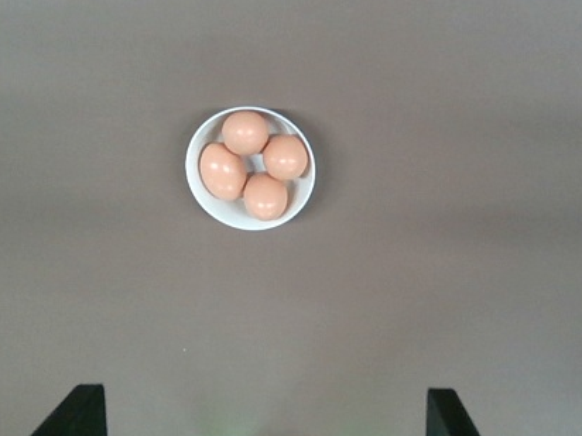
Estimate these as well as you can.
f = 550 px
Width across the orange-brown egg located at <286, 153>, please.
~4.0 centimeters.
open gripper how much for the top egg located at <245, 129>?
~4.1 centimeters.
How far from the camera would you say the bowl is?
~52.9 centimeters.
What is the depth value of the orange-brown egg located at <286, 153>?
~49.0 centimeters.
